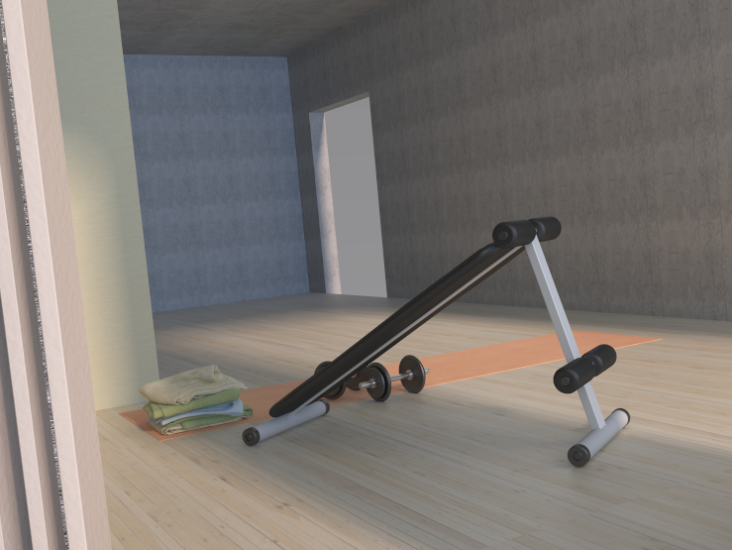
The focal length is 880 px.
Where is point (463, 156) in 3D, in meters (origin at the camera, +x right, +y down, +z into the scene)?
(0.82, -1.00, 7.42)

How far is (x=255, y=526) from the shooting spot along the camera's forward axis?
2360 mm

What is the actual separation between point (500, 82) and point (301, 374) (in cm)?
326

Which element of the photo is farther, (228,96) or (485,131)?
(228,96)

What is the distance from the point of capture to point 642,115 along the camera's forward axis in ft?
18.4

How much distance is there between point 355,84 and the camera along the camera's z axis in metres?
8.97

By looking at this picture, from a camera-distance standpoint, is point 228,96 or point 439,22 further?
point 228,96

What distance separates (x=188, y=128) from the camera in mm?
9818

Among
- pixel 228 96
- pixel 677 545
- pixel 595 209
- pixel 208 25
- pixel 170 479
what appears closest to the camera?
pixel 677 545

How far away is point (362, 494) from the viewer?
2.55m

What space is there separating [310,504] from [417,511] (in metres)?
0.33

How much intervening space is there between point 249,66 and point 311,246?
7.10 ft

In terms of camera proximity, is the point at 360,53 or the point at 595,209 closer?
the point at 595,209

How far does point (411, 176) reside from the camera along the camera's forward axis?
8.19 metres

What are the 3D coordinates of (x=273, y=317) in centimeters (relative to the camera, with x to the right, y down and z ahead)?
(-82, 38, 789)

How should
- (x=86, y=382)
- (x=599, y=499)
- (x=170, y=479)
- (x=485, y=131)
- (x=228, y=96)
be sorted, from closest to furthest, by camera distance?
(x=86, y=382) < (x=599, y=499) < (x=170, y=479) < (x=485, y=131) < (x=228, y=96)

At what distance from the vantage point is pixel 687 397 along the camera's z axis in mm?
3345

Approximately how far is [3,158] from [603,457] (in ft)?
7.48

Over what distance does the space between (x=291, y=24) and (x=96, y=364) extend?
535 cm

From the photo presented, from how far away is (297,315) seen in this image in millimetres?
7870

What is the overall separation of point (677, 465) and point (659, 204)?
334cm

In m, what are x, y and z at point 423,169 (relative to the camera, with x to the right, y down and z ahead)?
(0.52, -0.95, 8.00)

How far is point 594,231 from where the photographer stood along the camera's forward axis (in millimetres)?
6110
